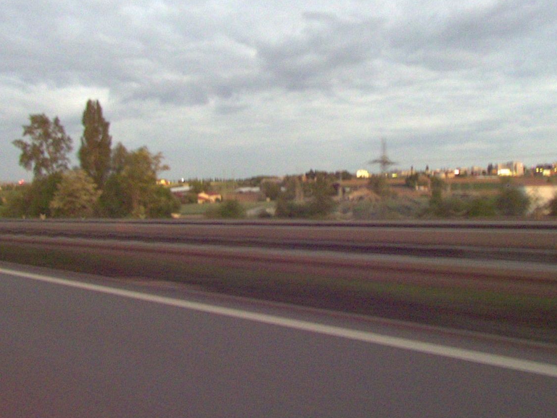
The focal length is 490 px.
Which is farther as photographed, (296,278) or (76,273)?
(76,273)

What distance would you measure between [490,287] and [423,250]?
3.92 metres

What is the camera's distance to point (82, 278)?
1156cm

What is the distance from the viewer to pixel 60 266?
44.7 feet

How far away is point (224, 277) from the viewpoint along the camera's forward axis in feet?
33.2

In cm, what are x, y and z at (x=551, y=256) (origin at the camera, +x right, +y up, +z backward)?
(461, -77, -837)

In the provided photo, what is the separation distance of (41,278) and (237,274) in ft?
16.9

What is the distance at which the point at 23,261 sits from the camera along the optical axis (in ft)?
48.7

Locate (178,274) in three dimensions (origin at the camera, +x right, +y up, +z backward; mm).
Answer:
(-2296, -1444, -11344)

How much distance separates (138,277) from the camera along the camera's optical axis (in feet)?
35.9

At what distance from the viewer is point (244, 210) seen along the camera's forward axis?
69.9 metres

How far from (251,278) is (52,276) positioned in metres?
5.42

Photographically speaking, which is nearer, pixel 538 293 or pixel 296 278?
pixel 538 293

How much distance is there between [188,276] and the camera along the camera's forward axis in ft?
35.1

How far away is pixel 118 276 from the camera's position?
36.0 ft

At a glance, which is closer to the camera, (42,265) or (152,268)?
(152,268)

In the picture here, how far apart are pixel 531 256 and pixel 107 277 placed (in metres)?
8.67

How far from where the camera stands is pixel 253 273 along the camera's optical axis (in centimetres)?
876

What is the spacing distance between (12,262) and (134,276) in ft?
19.8

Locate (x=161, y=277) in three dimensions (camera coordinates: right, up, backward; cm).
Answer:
(-260, -146, -1104)

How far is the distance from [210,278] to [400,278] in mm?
4972

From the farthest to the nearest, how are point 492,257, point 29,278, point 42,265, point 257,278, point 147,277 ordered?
point 42,265, point 29,278, point 147,277, point 257,278, point 492,257

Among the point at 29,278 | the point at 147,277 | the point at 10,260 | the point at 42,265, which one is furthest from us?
the point at 10,260
